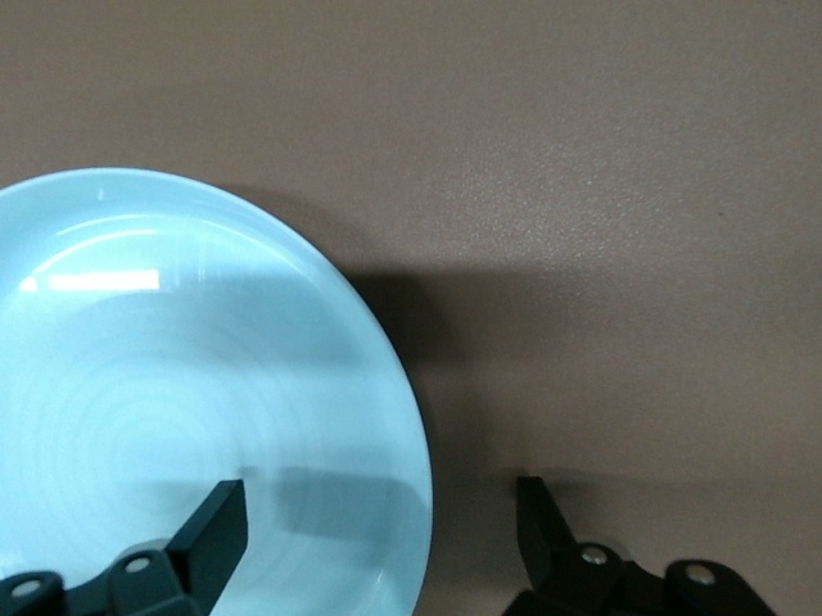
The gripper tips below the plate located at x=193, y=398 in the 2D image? Yes.
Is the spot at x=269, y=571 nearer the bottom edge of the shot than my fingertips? Yes.
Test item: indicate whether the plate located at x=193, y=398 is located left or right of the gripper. It's left for the plate located at x=193, y=398.
